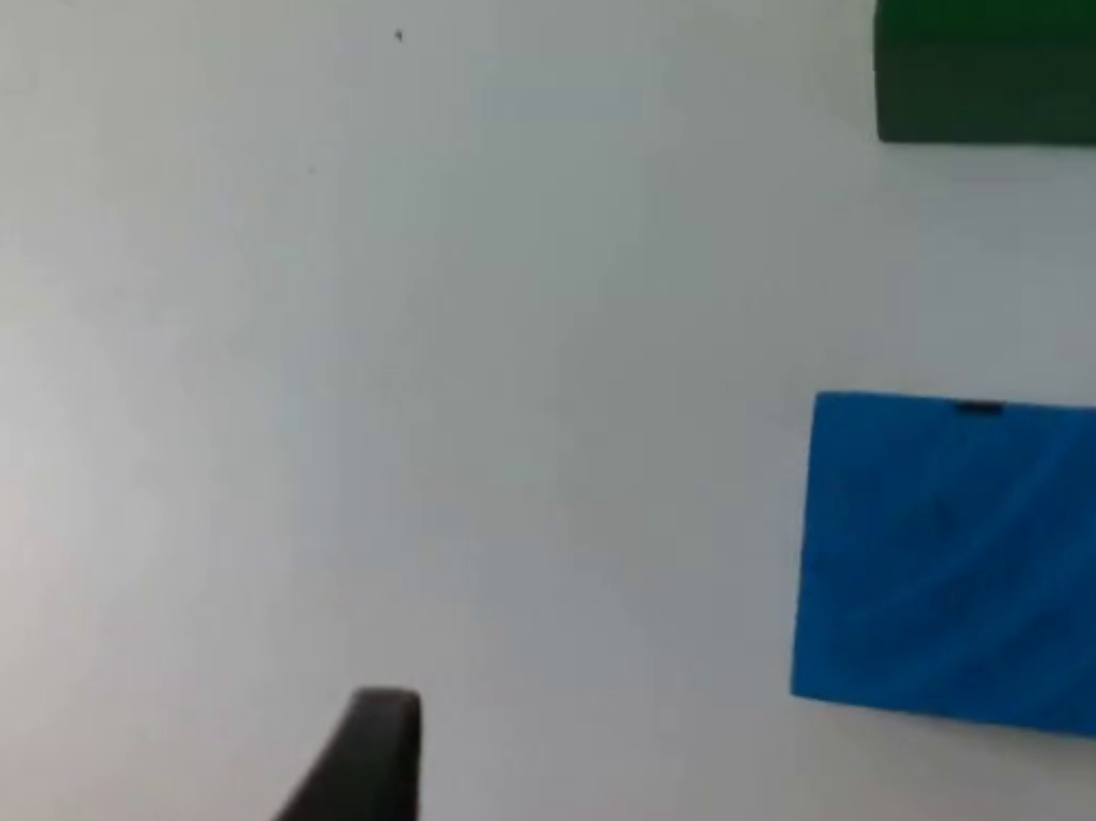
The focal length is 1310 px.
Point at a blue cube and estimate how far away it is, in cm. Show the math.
Pixel: (976, 566)
Edge pixels: (966, 721), (991, 402)
Size in the image = sqrt((991 - 966)^2 + (721 - 402)^2) = 320 px
Physical size ≈ 4.8 cm
Distance from the camera = focal length * physical size / size in the image = 1310 * 4.8 / 320 = 19.6 cm
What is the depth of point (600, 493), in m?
0.278
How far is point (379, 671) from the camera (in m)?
0.285
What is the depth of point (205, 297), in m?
0.321
